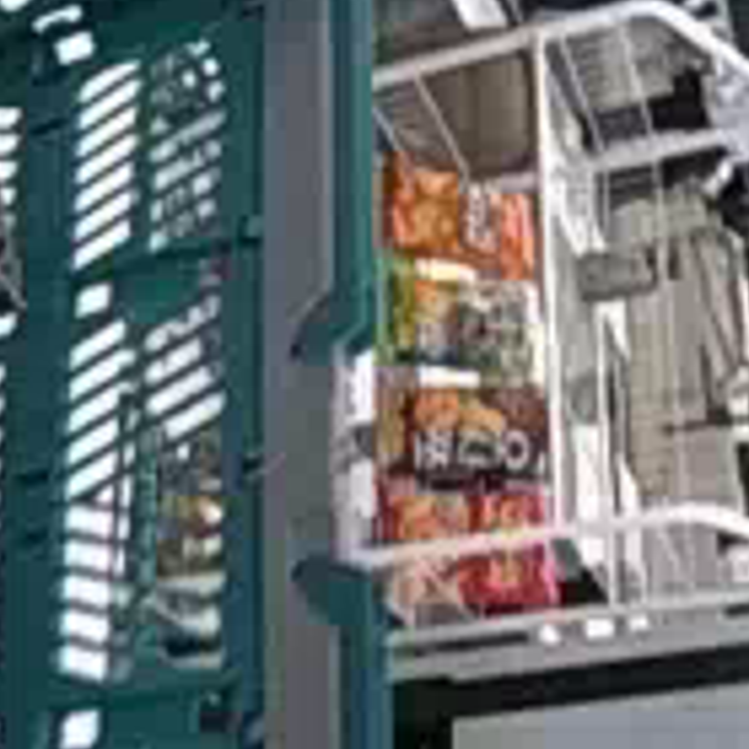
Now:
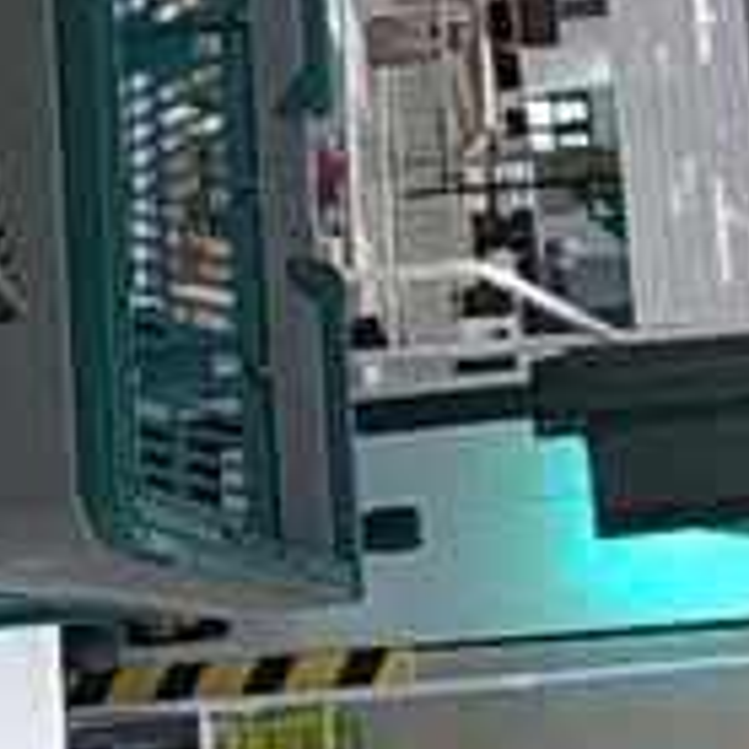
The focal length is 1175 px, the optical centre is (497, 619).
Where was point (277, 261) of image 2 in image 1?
[282, 565]
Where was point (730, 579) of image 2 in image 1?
out of view
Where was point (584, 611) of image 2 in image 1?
out of view
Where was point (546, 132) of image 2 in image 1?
out of view
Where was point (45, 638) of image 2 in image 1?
out of view
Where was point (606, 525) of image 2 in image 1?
out of view
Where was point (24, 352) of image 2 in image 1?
out of view
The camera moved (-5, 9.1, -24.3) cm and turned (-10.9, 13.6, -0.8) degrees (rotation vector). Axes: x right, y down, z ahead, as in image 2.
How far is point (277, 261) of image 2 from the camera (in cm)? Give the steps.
Same point in image 1: (282, 565)
Lens distortion: small
Corrected for the turn = (282, 565) rotated by (10.9, -13.6, 0.8) degrees = (-35, 316)
Parallax in x = -35 - 277 = -312 px
Pixels from centre = -35 - 497 = -532 px
Depth = (focal length * move right - pixels from centre * move ahead) / parallax = (1175 * (-5) - (-532) * (-24.3)) / (-312) = (-5875 - 12927.6) / (-312) = -18802.6 / (-312) = 60.3 cm
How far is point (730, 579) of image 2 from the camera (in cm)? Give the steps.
Same point in image 1: out of view, so can't triangulate
Depth: about 237.5 cm
